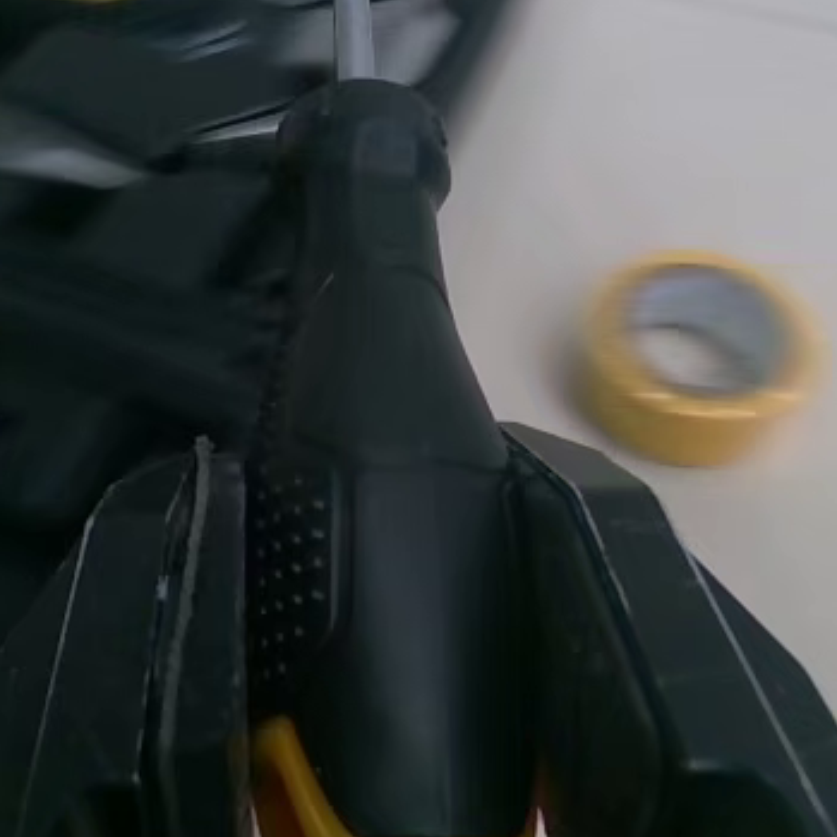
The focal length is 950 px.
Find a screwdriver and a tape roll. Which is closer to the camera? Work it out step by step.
Screwdriver: at (394, 761), depth ~ 6.7 cm
Tape roll: at (696, 346), depth ~ 21.7 cm
Depths: 6.7 < 21.7
Closer: screwdriver
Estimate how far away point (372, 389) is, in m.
0.084
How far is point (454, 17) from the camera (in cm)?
25.9
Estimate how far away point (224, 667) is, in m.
0.061
